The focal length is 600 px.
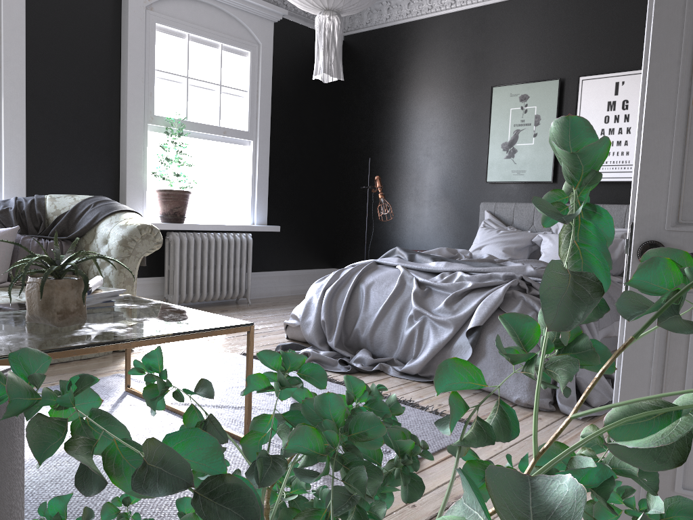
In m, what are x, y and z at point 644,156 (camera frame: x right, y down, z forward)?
(0.88, -0.34, 1.78)

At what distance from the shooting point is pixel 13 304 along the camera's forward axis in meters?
2.88

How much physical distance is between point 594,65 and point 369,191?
123 inches

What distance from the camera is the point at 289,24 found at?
7.47m

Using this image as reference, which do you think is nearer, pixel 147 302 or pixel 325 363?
pixel 147 302

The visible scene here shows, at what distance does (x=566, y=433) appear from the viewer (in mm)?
3094

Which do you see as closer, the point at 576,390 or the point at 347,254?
the point at 576,390

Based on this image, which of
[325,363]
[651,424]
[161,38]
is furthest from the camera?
[161,38]

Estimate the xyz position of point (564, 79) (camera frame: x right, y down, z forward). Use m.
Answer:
(2.27, -2.00, 6.25)

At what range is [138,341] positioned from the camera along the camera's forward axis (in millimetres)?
2269

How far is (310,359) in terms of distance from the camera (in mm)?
4218

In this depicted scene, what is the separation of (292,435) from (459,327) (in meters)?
3.58

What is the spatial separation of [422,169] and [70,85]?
13.2 ft

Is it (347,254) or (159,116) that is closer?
(159,116)

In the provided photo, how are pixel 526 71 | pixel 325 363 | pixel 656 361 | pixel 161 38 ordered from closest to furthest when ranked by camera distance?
pixel 656 361, pixel 325 363, pixel 161 38, pixel 526 71

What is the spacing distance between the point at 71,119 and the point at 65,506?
18.9ft

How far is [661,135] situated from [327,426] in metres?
1.68

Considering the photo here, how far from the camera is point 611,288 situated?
16.1ft

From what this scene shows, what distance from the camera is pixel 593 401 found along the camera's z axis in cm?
355

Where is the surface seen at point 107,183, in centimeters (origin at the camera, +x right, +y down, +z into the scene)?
(-235, -87, 591)

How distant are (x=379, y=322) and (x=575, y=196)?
4.06m

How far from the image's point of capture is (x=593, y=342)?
0.41 meters

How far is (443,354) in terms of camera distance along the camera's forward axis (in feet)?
13.0
